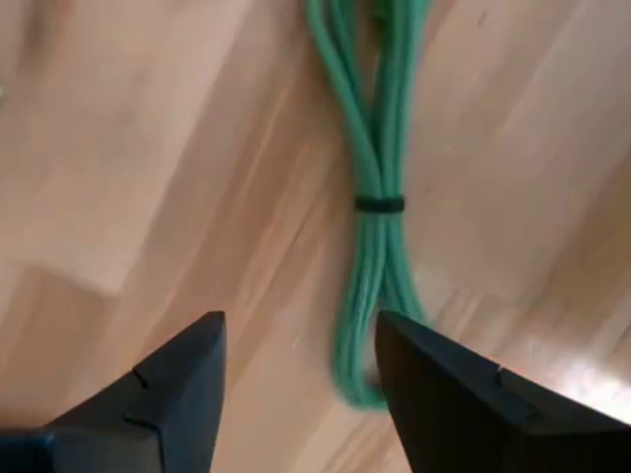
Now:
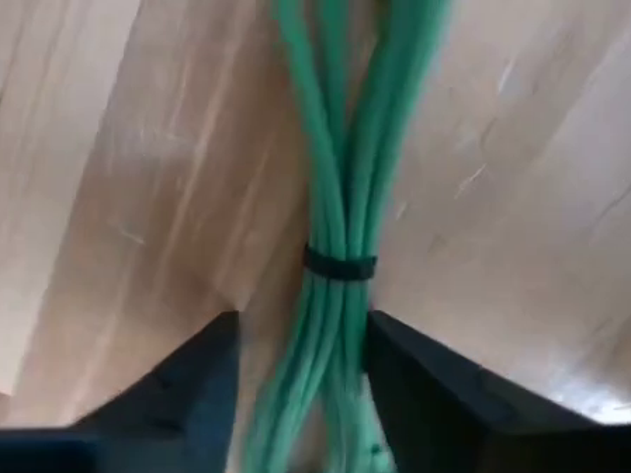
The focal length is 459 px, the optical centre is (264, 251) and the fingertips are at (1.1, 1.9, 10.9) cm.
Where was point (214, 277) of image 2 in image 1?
[276, 206]
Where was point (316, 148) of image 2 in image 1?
[349, 117]
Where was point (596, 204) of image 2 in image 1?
[536, 165]
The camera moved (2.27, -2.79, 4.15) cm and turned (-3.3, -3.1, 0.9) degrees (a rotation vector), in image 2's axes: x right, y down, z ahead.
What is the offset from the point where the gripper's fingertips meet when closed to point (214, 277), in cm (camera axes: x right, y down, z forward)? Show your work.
Match in image 1: (276, 206)
Lens distortion: small
Without the rotation = (276, 206) rotated by (3.3, 3.1, -0.9) degrees = (300, 179)
Disparity in y = 179 - 277 = -98 px
Pixels from centre = 179 - 251 = -72 px
Depth = (focal length * move down - pixels from centre * move ahead) / disparity = (459 * (-2.79) - (-72) * 4.15) / (-98) = (-1280.61 - (-298.8)) / (-98) = -981.81 / (-98) = 10.0 cm
Right of the camera = (x - centre x) * depth / focal length = (214 - 264) * 10.0 / 459 = -1.1 cm
Down from the camera = (y - centre y) * depth / focal length = (277 - 251) * 10.0 / 459 = 0.6 cm
From the fingertips = (right, down, depth) - fingertips = (-1.1, 0.6, 10.0) - (1.1, 1.9, 10.9) = (-2.2, -1.3, -0.9) cm
Between the fingers? maybe
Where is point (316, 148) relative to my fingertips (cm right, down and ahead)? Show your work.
Match in image 1: (349, 117)
Lens distortion: small
Without the rotation = (349, 117) rotated by (3.3, 3.1, -0.9) degrees = (374, 84)
Disparity in y = 84 - 148 = -64 px
Pixels from centre = 84 - 251 = -167 px
Depth = (focal length * move down - pixels from centre * move ahead) / disparity = (459 * (-2.79) - (-167) * 4.15) / (-64) = (-1280.61 - (-693.05)) / (-64) = -587.56 / (-64) = 9.2 cm
Right of the camera = (x - centre x) * depth / focal length = (316 - 264) * 9.2 / 459 = 1.0 cm
Down from the camera = (y - centre y) * depth / focal length = (148 - 251) * 9.2 / 459 = -2.1 cm
From the fingertips = (right, down, depth) - fingertips = (1.0, -2.1, 9.2) - (1.1, 1.9, 10.9) = (-0.1, -4.0, -1.7) cm
Between the fingers? no
